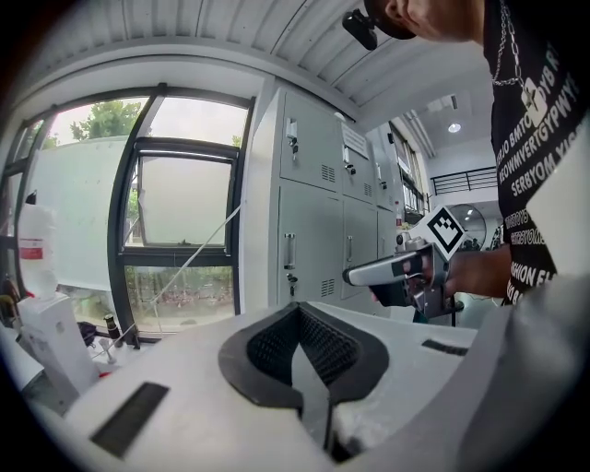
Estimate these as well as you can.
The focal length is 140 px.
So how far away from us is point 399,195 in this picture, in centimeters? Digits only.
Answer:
105.0
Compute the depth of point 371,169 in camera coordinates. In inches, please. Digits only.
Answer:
28.1
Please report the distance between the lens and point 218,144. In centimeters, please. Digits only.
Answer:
91.8
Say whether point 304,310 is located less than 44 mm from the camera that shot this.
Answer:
nope
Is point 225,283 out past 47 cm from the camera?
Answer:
yep
